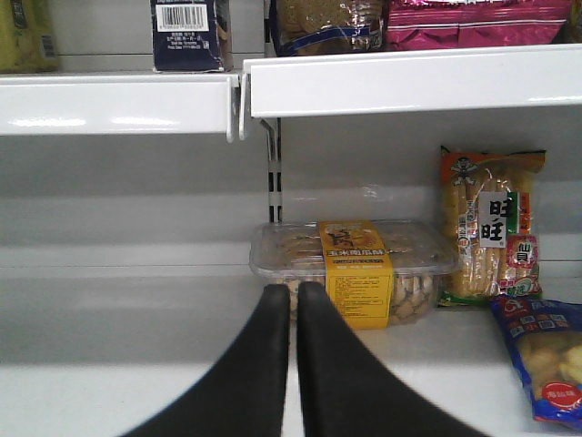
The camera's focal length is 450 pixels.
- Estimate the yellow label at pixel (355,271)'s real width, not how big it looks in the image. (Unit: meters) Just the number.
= 0.074
